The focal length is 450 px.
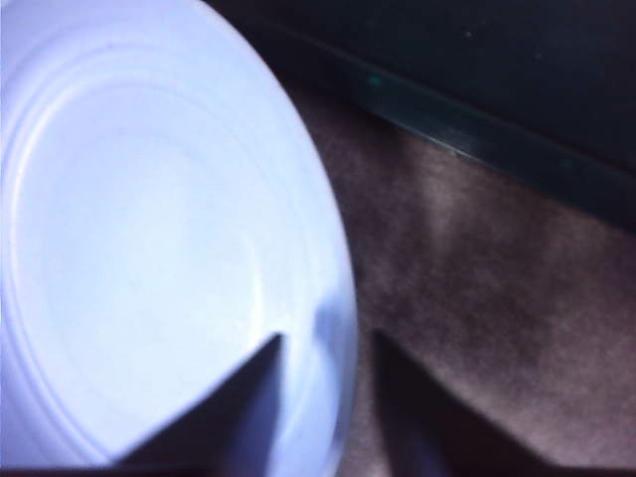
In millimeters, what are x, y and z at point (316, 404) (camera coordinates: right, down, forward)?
(-3, 47, 126)

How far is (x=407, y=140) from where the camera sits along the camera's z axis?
0.391 ft

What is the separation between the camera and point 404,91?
0.112 meters

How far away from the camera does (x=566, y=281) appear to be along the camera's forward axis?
10.6 centimetres

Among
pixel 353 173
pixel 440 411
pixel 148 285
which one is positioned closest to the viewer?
pixel 440 411

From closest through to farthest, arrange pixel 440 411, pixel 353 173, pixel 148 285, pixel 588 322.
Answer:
1. pixel 440 411
2. pixel 588 322
3. pixel 353 173
4. pixel 148 285

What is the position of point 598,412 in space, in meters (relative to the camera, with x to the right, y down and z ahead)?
(0.064, 0.041, 0.105)

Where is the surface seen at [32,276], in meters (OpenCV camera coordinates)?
(-0.110, 0.015, 0.169)

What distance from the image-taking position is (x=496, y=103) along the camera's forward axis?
10.5 cm

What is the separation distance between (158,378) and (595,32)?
0.506ft

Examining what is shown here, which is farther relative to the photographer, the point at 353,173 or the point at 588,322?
the point at 353,173

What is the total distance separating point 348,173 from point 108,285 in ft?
0.303

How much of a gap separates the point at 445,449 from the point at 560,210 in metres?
0.064

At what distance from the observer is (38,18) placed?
5.60 inches

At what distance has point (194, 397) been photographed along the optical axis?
0.143m

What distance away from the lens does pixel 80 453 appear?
164 mm

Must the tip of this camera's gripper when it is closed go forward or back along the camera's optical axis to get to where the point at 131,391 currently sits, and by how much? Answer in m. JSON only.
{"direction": "forward", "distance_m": 0.032}

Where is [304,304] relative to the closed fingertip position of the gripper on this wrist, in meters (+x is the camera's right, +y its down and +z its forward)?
(-0.007, -0.011, 0.003)

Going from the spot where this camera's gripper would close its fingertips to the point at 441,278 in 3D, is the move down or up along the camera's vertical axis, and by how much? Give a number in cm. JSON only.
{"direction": "up", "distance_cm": 1.9}

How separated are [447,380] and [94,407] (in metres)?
0.126

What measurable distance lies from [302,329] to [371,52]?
3.04 inches

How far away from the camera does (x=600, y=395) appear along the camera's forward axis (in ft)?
0.343

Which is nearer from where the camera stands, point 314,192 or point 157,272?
point 314,192

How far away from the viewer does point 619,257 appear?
101mm

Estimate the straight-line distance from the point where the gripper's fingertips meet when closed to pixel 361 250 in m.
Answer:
0.028

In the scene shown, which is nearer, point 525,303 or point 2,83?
point 525,303

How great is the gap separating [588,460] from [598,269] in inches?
1.83
